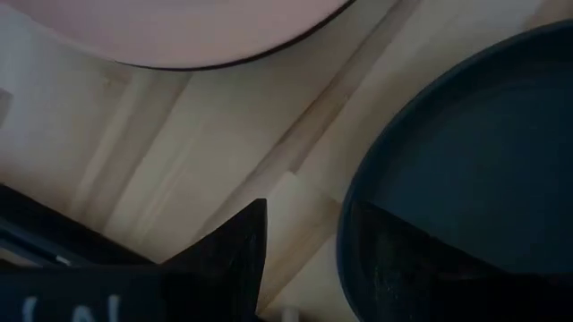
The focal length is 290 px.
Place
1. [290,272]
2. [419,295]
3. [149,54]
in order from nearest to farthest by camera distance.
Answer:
[419,295]
[149,54]
[290,272]

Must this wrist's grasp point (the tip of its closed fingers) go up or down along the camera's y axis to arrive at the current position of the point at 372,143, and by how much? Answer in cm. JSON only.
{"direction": "up", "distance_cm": 3.0}

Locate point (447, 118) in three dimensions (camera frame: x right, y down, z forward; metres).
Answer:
(0.078, -0.022, 0.141)

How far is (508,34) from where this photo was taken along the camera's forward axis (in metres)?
0.132

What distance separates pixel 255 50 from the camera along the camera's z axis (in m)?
0.114

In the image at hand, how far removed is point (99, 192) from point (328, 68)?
14.4 cm

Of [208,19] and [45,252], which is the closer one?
[208,19]

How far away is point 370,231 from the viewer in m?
0.088

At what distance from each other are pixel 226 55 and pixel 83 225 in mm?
141

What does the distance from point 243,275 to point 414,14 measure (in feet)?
0.429

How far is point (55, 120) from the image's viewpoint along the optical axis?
150mm

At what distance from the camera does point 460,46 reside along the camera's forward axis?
0.134 metres

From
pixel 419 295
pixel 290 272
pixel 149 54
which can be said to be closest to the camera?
pixel 419 295

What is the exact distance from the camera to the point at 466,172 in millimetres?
151

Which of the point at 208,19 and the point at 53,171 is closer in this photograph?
the point at 208,19

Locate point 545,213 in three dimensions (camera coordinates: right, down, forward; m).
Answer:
(0.144, 0.028, 0.160)

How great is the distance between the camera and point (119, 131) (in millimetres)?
152

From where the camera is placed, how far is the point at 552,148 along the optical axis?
14.7 cm

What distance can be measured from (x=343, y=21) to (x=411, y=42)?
0.109ft

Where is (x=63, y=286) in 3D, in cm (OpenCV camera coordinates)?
(-2.7, 1.5, 3.4)

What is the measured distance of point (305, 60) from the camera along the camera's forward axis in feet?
0.452

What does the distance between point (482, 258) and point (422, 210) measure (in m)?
0.054

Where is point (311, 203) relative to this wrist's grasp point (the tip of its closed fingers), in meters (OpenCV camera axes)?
(0.003, 0.004, 0.056)

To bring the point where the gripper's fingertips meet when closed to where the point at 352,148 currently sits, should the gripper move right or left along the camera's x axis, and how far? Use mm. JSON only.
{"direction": "right", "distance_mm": 24}

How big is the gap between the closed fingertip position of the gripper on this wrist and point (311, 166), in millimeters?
51

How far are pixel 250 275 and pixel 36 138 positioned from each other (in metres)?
0.154

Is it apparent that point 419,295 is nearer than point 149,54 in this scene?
Yes
